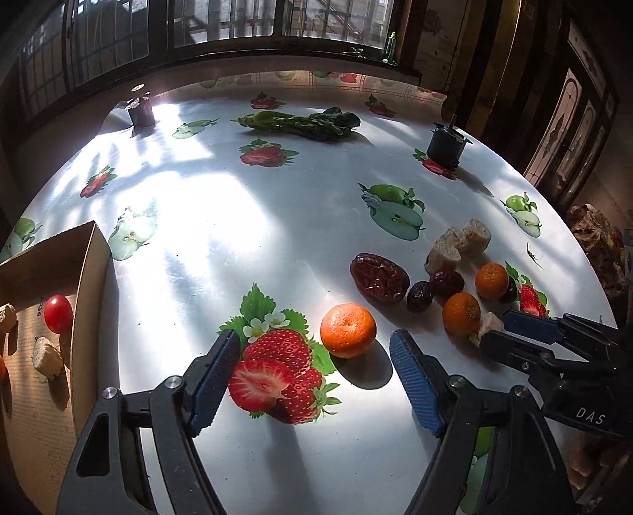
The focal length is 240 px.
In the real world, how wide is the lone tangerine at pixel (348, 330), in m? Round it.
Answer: around 0.03 meters
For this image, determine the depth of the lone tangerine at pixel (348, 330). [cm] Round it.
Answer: around 13 centimeters
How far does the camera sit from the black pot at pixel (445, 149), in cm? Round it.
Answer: around 32 centimeters
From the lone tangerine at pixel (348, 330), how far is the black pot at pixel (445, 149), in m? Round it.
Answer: around 0.35 meters
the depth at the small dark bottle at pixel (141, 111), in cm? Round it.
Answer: around 35 centimeters
